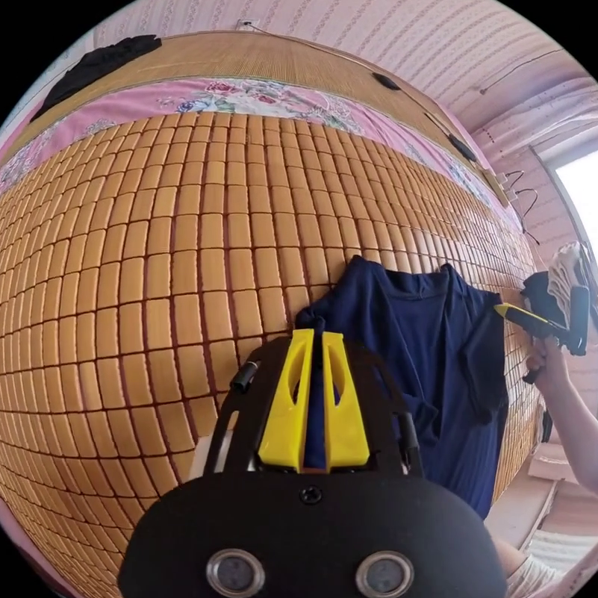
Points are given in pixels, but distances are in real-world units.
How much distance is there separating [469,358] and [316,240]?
30.2 centimetres

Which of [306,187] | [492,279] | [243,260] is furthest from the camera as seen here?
[492,279]

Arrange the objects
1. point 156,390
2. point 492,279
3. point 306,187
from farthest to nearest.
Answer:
point 492,279, point 306,187, point 156,390

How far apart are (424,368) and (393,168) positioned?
345 mm

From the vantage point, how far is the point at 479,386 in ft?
0.84

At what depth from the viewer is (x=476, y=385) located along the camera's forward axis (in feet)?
0.83

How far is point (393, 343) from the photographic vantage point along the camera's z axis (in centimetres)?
21.0

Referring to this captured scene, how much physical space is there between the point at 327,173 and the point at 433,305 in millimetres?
233

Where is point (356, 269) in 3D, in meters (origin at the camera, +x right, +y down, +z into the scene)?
(0.060, -0.033, 0.217)

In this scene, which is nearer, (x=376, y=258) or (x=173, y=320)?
(x=173, y=320)

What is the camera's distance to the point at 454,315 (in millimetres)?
271

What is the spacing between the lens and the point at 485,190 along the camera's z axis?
572 millimetres

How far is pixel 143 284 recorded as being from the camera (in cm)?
15.6

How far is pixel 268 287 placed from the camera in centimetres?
19.0

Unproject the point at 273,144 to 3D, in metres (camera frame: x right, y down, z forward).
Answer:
(-0.039, -0.212, 0.247)

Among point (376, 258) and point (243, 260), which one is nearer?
point (243, 260)

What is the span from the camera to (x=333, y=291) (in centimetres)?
20.8

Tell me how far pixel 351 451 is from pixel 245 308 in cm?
14.4

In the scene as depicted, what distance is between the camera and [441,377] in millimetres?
232

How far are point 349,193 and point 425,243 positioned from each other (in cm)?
14.3

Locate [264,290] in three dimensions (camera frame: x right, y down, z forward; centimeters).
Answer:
(-3.1, -0.8, 18.8)

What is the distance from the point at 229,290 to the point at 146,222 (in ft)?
0.37

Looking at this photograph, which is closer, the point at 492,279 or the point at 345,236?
the point at 345,236
